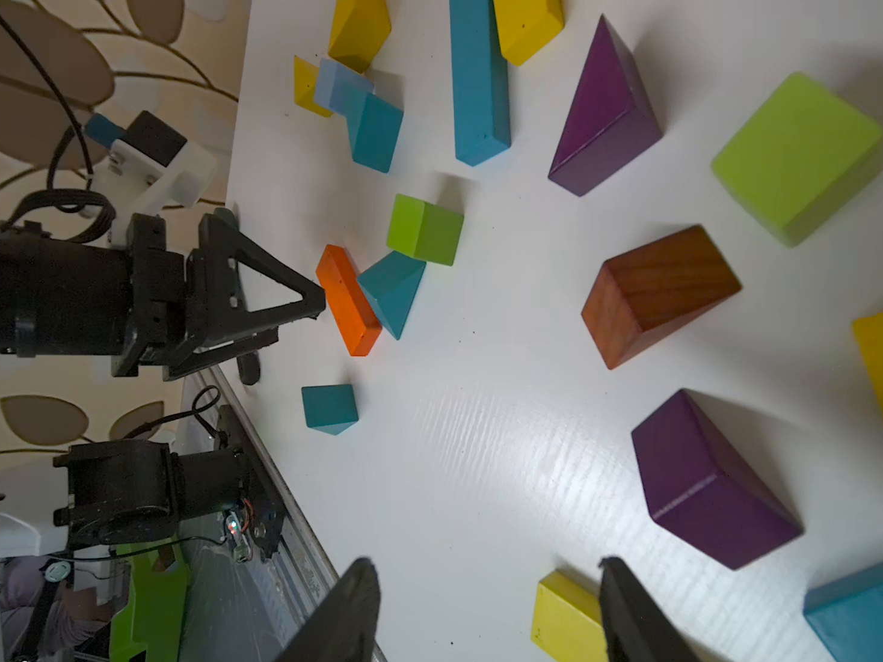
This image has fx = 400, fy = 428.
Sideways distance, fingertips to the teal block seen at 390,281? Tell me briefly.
Best guess: 2.4 inches left.
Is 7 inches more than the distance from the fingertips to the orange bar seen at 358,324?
No
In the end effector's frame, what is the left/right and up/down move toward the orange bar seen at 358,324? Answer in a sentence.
Shift 3.6 inches left and 1.0 inches down.
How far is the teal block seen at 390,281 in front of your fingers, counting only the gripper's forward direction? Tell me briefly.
About 7.3 inches.
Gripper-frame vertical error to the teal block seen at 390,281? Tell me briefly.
Estimate: 0.4 inches up.
